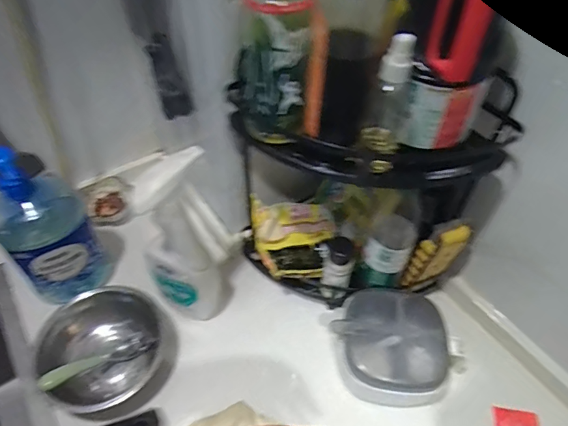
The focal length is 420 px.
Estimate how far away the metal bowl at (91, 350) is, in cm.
57.4
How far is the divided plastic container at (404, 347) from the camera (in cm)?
57.7
